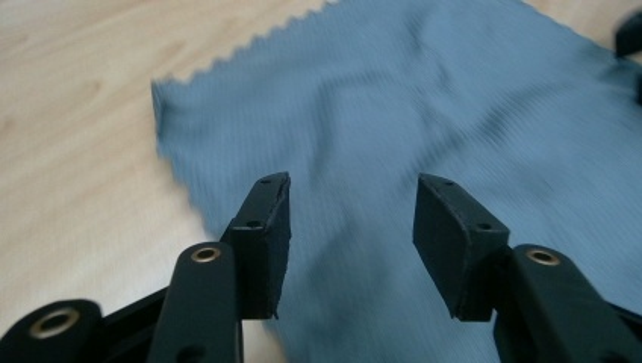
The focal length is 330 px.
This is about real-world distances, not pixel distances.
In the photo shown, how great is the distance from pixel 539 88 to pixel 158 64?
0.207 m

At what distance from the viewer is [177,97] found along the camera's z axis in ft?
0.552

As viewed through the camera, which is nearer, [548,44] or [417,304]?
[417,304]

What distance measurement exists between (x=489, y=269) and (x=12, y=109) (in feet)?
0.718

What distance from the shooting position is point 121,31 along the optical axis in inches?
7.66

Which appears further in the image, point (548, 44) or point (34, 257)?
point (548, 44)

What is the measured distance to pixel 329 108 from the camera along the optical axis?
0.166 metres

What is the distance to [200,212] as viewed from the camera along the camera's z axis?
0.137 metres

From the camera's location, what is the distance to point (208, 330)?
47mm

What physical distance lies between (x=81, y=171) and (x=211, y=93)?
0.229ft

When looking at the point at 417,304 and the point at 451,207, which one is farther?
the point at 417,304

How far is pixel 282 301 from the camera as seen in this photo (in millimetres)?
119

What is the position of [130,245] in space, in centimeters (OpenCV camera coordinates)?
(-7.5, 2.5, 12.9)

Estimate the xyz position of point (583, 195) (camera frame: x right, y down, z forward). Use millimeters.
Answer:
(113, 6, 141)

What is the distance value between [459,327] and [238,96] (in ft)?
0.466

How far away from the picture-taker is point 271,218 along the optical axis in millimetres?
74

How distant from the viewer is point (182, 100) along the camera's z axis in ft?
0.548
